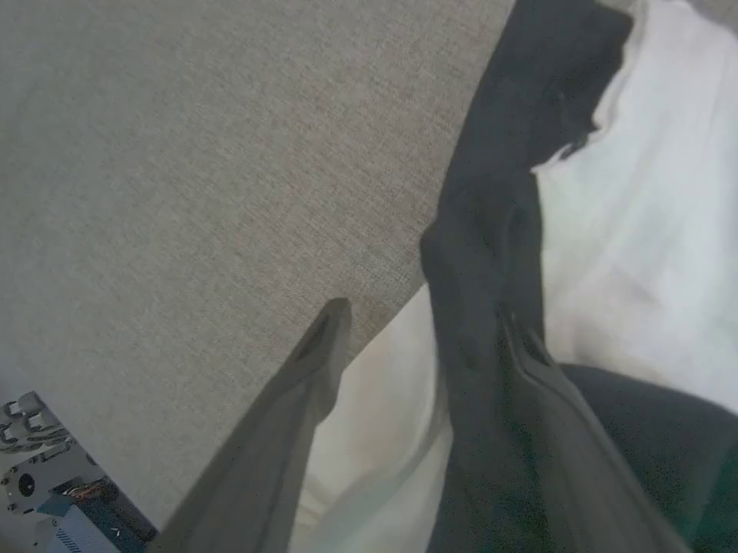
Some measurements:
**Question:** What's the range from the camera to the point at (121, 82)? [centimeters]
**Answer:** 16.8 cm

**Question:** What's the camera's distance to the point at (164, 28)? [centimeters]
**Answer:** 16.2 cm

**Question:** Given 9 cm, is the point at (43, 82) nearer the camera than that? True or false?
**Answer:** false

**Question:** what is distance of the point at (56, 51) to the camera
[centimeters]
**Answer:** 18.1 cm

**Question:** Depth reading at the point at (125, 73)? [centimeters]
**Answer:** 16.8 cm

**Question:** Give the 3D distance separating the point at (43, 82) and the point at (68, 54). [centimeters]
**Answer:** 1.8 cm

**Question:** Taking 30 cm as the threshold, is the point at (58, 88) beyond it from the camera? True or false?
**Answer:** false

**Question:** Judging from the image, how far is the point at (56, 51) from the point at (121, 82)? [centimeters]
**Answer:** 4.6 cm

